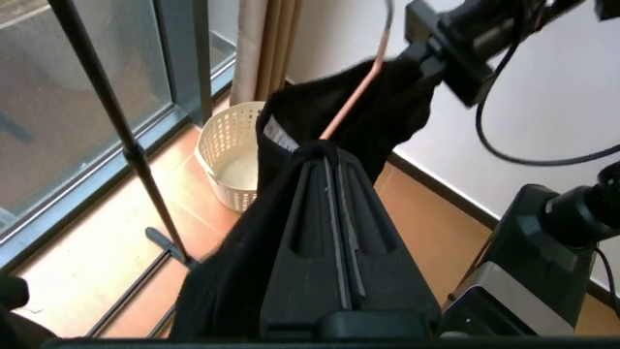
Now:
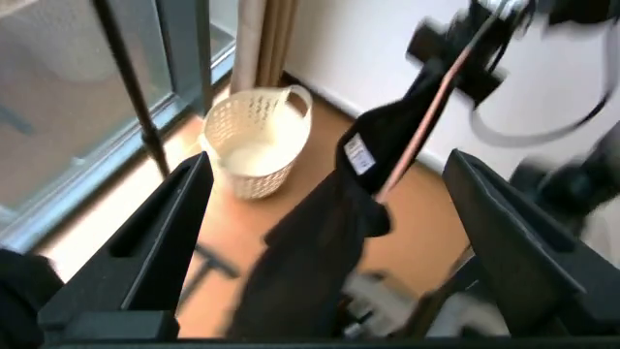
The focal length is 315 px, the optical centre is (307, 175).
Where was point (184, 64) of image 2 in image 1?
[184, 75]
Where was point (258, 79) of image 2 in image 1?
[257, 91]
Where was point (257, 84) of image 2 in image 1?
[256, 97]
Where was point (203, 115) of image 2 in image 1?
[202, 126]
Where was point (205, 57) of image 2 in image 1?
[205, 68]
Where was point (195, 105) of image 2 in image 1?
[193, 115]
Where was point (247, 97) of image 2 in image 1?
[246, 109]
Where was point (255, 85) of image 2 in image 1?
[254, 98]
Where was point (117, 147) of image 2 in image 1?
[114, 157]
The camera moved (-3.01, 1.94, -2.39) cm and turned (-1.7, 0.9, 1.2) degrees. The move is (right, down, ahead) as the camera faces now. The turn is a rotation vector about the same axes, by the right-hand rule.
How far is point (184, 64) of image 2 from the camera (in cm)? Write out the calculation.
Same point in image 1: (184, 75)
Lens distortion: small
With the camera's turn undone = (184, 75) rotated by (1.7, -0.9, -1.2) degrees = (175, 67)
Parallax in x = 175 − 184 = -9 px, too small to triangulate
Depth ≈ 133.1 cm
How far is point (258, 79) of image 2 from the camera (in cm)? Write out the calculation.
Same point in image 1: (257, 91)
Lens distortion: small
With the camera's turn undone = (257, 91) rotated by (1.7, -0.9, -1.2) degrees = (250, 82)
Parallax in x = 250 − 258 = -8 px, too small to triangulate
Depth ≈ 148.9 cm
